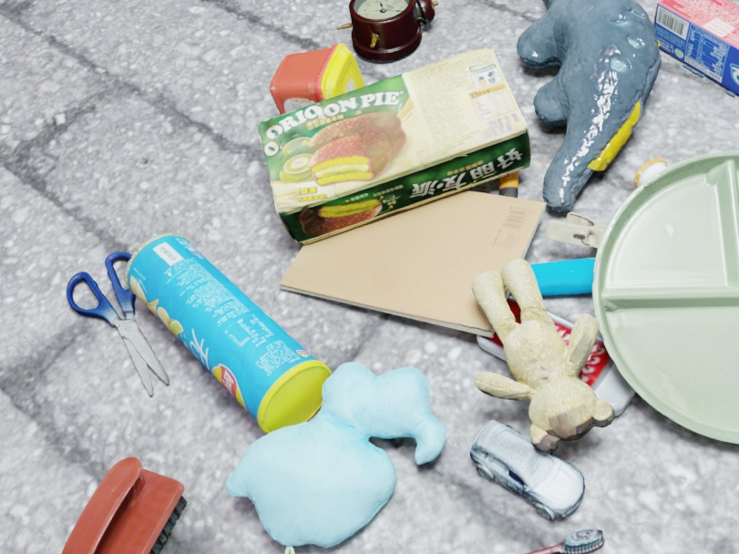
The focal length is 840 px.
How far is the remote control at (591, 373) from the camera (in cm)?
68.5
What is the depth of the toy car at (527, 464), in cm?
62.4
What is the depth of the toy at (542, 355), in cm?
64.8
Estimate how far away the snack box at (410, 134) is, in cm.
79.2
